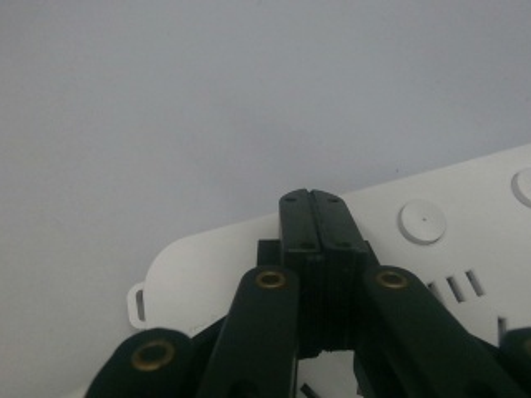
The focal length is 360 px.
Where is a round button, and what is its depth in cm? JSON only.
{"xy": [422, 218], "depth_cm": 11.8}
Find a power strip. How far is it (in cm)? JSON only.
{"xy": [500, 224], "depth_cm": 11.9}
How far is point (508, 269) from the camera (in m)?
0.112
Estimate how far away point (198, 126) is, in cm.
17.6
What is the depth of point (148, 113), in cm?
17.9
